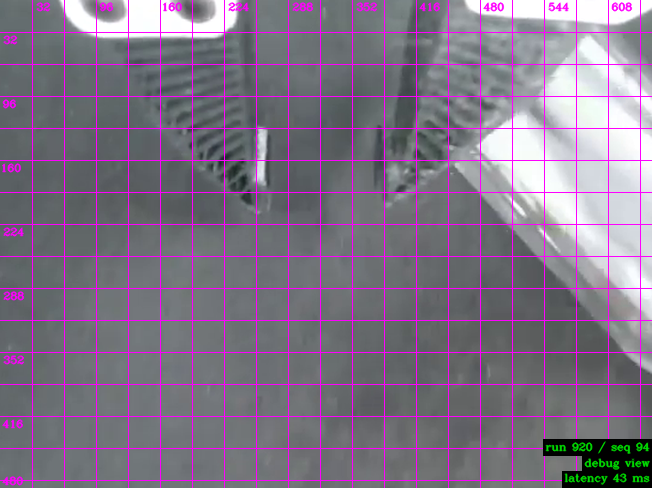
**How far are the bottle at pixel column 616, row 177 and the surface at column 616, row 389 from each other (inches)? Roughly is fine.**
2 in

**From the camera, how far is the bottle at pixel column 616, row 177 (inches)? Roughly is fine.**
6 in

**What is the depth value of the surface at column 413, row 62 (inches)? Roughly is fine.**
4 in

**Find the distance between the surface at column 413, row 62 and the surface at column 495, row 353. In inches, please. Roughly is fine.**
3 in

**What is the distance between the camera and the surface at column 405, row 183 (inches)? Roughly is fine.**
5 in

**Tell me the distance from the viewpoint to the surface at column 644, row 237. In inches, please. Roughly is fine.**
6 in

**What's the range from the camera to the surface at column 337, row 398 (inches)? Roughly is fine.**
6 in

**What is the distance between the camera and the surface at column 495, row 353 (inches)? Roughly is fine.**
6 in

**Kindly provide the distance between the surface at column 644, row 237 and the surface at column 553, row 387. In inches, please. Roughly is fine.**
2 in

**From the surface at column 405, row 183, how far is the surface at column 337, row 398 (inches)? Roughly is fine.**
2 in

